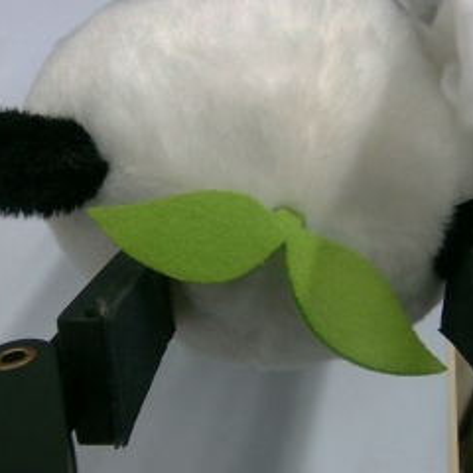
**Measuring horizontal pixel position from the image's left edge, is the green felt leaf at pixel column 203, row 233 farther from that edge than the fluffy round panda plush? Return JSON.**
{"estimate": "no"}

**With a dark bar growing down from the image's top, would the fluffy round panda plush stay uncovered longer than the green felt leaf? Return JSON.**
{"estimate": "no"}

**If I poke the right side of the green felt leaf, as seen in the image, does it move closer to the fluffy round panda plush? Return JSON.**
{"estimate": "no"}

